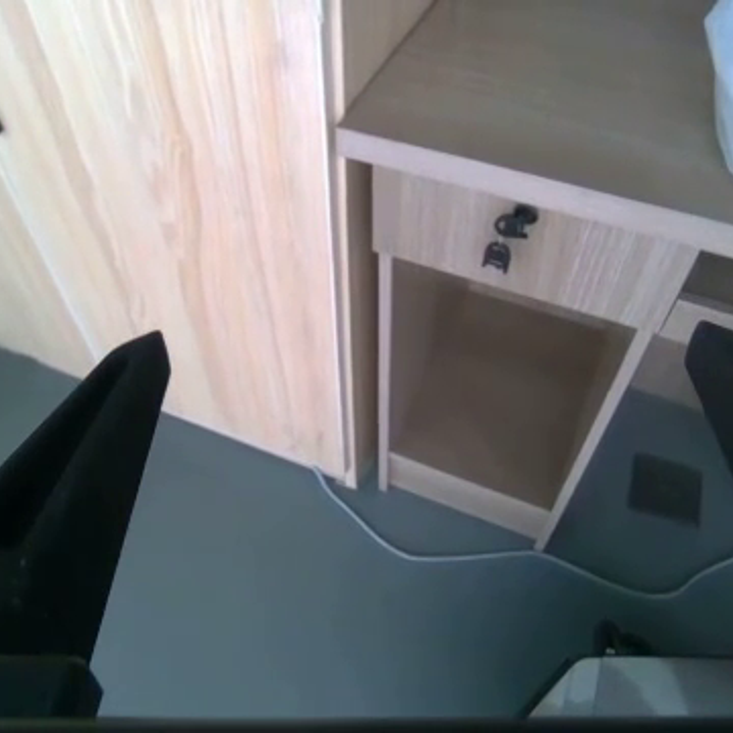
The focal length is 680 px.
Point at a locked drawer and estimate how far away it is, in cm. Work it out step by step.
Position in the image: (562, 261)
Edges: (373, 211), (676, 290)
Size in pixels = √((676 - 373)² + (290 - 211)²) = 313 px
Actual size ≈ 28.7 cm
Depth = focal length · actual size / size in pixels = 680 · 28.7 / 313 = 62.4 cm
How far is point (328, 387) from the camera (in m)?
0.890
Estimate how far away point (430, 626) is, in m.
1.007
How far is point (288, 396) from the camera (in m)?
0.938
